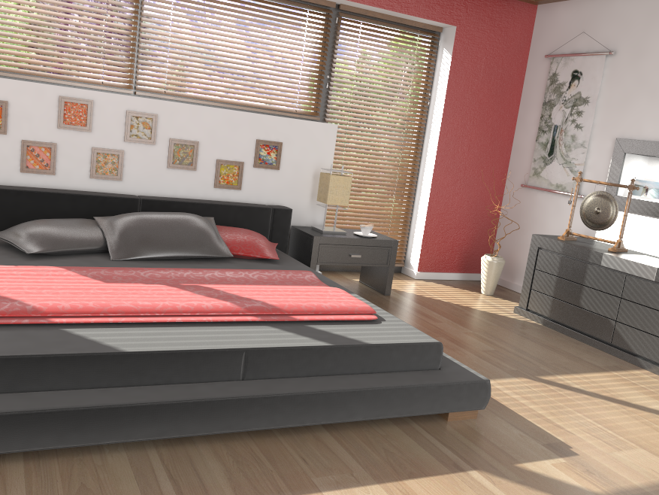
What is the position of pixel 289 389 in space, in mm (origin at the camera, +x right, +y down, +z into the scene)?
(-149, 530, 2483)

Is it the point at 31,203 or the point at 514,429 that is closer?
the point at 514,429

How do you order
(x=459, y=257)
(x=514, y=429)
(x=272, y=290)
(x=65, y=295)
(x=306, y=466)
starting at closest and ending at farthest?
(x=306, y=466) → (x=65, y=295) → (x=514, y=429) → (x=272, y=290) → (x=459, y=257)

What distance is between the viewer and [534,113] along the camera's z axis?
5.70 m

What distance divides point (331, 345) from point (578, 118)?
3.52 meters

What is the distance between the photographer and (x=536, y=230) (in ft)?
18.4

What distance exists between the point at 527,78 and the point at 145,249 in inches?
147

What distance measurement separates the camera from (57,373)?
2.20 metres

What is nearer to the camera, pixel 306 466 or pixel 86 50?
pixel 306 466

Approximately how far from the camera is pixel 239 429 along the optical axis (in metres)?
2.38

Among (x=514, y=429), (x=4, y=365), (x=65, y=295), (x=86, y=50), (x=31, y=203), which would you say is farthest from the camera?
(x=86, y=50)

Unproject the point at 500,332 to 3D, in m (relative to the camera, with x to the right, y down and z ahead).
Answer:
(1.13, 0.56, 4.38)

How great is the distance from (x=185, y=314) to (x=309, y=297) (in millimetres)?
672

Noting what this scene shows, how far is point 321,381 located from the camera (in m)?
2.60

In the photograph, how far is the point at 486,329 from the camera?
14.5 ft

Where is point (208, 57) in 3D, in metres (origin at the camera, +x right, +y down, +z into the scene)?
(-0.86, -1.35, 4.76)

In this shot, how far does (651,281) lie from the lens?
4.04 metres

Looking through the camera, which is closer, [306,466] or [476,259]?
[306,466]

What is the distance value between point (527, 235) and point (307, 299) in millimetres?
3167

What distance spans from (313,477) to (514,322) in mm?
2828

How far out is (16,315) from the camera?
7.96ft

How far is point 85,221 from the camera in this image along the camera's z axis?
3.83m

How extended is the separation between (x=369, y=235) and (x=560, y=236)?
1374 mm
